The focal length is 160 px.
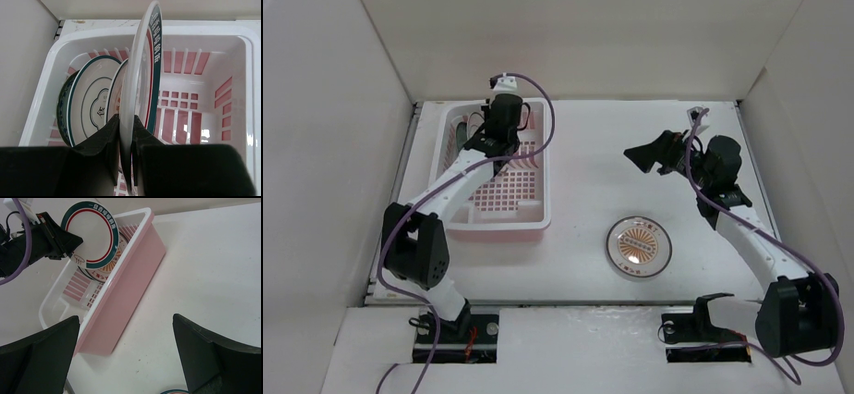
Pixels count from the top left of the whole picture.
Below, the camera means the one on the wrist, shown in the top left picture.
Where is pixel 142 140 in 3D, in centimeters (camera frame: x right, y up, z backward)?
(0.6, -2.1, -8.5)

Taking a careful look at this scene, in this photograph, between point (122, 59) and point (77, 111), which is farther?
point (122, 59)

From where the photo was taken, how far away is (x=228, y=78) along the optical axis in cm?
23.9

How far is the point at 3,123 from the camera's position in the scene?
15.84 inches

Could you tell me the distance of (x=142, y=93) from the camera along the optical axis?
0.693 ft

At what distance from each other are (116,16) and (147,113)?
34.0 centimetres

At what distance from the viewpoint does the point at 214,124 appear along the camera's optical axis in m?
0.264

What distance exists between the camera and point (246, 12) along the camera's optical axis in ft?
1.164

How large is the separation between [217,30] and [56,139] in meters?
0.308

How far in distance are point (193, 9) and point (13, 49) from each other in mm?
458

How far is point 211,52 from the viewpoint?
24.5 cm

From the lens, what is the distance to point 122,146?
0.104 meters

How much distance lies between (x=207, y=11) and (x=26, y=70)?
496 mm

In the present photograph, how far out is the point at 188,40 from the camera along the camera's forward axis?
233 millimetres

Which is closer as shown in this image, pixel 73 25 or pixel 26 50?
pixel 26 50

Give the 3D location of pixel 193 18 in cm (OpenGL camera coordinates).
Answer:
(15.7, 20.7, -40.1)

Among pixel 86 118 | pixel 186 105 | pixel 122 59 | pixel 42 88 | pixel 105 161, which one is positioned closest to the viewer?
pixel 105 161
